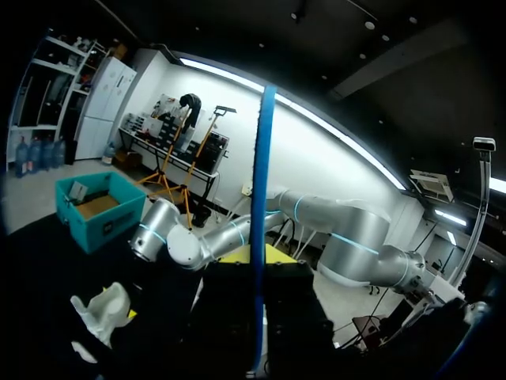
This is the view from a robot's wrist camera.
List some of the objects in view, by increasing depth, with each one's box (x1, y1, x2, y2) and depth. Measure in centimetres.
- yellow tripod: [153, 106, 236, 230], 235.1 cm
- brown cardboard box: [114, 150, 142, 169], 263.3 cm
- yellow tripod: [135, 109, 190, 196], 270.1 cm

